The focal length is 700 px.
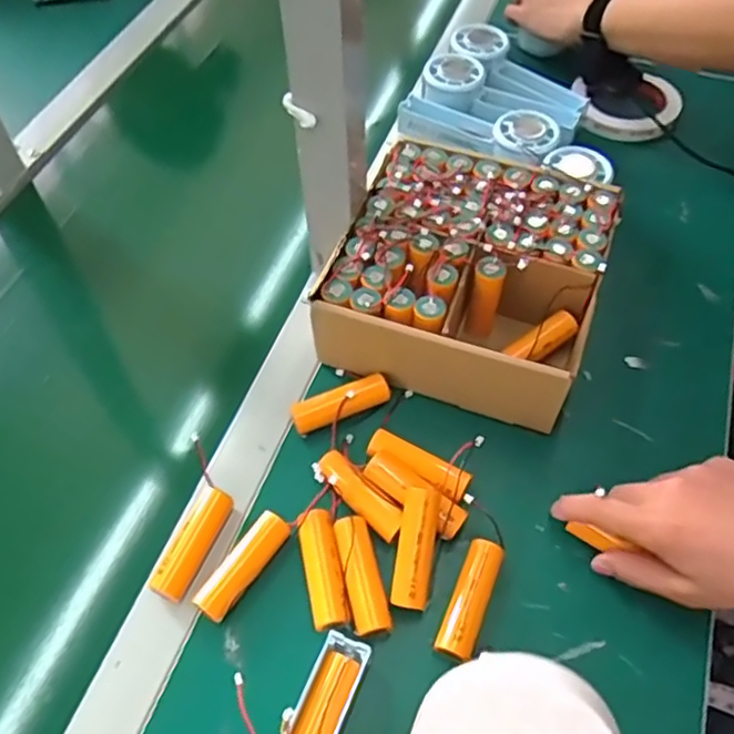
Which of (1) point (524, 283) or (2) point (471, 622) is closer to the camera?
(2) point (471, 622)

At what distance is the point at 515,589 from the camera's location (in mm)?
441

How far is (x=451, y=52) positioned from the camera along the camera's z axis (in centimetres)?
66.9

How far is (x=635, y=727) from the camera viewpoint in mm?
392

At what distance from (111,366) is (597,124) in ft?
2.011

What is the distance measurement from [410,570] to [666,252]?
14.61 inches

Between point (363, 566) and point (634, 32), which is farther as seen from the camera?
point (634, 32)

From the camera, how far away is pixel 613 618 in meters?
0.429

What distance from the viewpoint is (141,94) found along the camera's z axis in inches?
47.10

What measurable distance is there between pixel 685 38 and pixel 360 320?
364mm

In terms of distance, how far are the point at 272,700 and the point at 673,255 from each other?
0.474 metres

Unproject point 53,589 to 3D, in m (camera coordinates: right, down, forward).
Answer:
(-0.524, 0.372, 1.164)

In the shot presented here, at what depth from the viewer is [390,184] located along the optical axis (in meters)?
0.537

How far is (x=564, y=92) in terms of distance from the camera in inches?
26.16

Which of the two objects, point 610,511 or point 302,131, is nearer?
point 610,511

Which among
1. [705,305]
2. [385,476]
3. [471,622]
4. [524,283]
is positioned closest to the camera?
[471,622]

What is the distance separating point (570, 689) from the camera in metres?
0.309

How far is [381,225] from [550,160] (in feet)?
0.581

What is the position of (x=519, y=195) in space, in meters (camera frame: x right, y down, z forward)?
(0.115, -0.130, 0.527)

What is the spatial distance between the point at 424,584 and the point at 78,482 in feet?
3.077

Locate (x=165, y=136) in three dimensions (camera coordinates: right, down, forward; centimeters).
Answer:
(-36.0, -41.2, 124.7)

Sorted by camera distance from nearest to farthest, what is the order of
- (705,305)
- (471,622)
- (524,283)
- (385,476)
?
1. (471,622)
2. (385,476)
3. (524,283)
4. (705,305)

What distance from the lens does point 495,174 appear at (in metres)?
0.542
